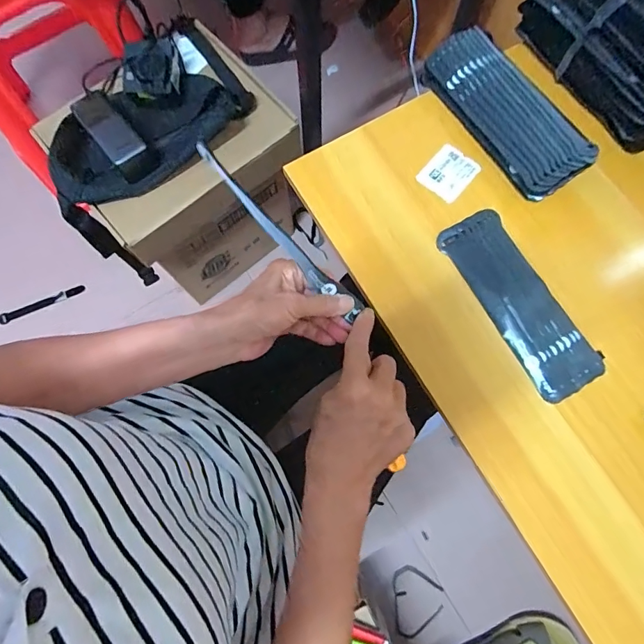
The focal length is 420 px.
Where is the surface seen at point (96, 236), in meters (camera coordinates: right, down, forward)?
(-0.351, -0.132, 0.651)

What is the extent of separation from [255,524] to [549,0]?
1.991 ft

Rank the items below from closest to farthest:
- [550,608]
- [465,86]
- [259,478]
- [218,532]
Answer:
[218,532] < [259,478] < [465,86] < [550,608]

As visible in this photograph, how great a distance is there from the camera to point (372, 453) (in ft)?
1.023

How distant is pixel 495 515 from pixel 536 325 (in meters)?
0.548

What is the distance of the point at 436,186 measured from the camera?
0.461m

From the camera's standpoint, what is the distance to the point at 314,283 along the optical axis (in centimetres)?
35.4

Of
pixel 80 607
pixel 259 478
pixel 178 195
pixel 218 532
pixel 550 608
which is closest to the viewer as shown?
pixel 80 607

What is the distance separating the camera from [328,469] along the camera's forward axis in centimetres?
31.5

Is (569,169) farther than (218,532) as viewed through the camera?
Yes

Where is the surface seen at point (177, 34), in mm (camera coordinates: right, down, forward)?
(-233, -465, 677)

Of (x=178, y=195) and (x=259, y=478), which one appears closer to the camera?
(x=259, y=478)

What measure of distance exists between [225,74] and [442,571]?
3.164 ft

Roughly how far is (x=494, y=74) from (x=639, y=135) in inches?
6.53

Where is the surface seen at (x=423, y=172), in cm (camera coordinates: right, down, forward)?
(11.2, -16.6, 46.3)

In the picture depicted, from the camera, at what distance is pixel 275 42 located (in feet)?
3.653

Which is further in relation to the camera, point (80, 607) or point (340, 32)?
point (340, 32)

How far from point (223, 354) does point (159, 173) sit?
426 millimetres

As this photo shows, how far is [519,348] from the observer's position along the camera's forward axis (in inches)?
16.20

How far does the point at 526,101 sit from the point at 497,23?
0.526m

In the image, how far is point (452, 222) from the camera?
0.448m

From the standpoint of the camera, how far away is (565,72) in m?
0.473

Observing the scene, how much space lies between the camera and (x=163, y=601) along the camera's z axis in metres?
0.214
